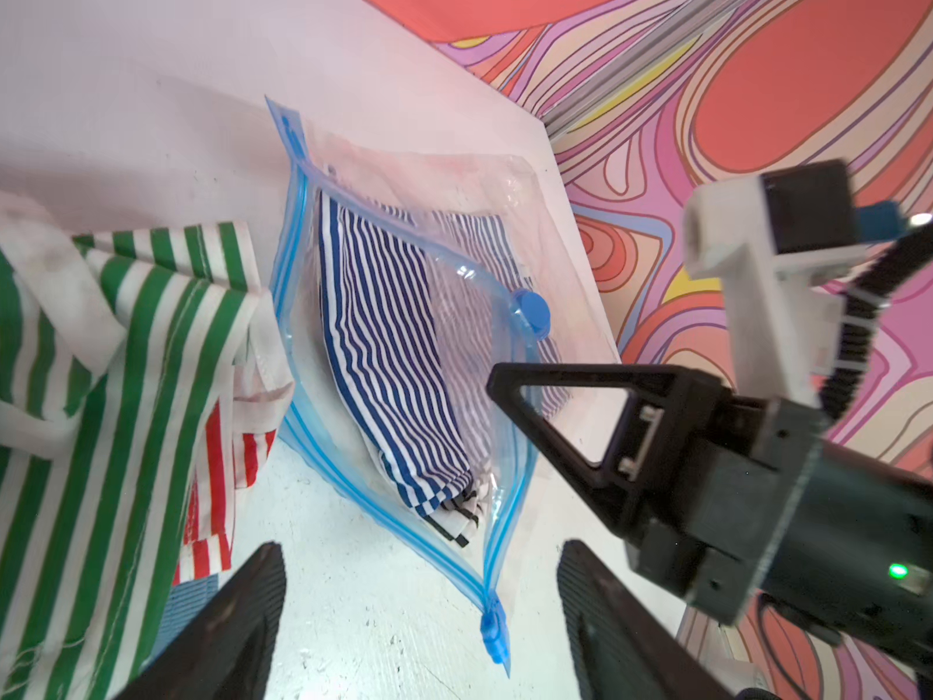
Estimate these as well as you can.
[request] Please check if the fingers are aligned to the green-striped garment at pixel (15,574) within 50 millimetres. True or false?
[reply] False.
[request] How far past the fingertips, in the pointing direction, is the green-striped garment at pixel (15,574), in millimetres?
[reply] About 5 millimetres.
